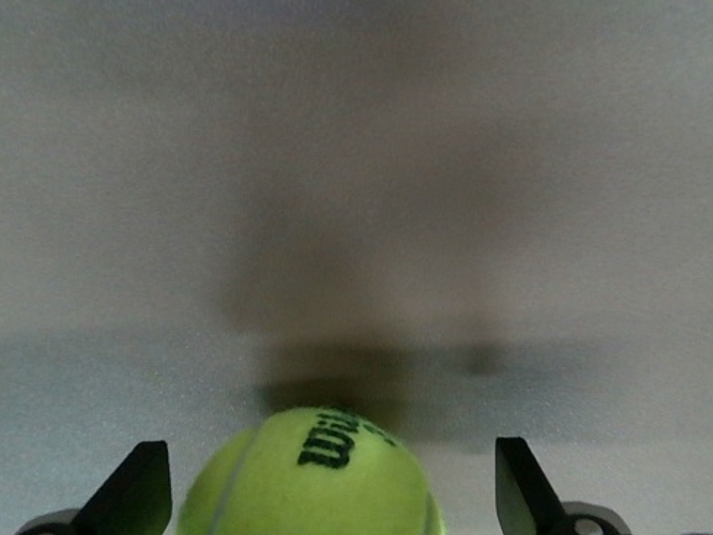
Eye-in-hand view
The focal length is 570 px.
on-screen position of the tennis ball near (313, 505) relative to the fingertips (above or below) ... below
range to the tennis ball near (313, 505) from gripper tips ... 4.3 centimetres
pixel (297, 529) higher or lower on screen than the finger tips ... lower
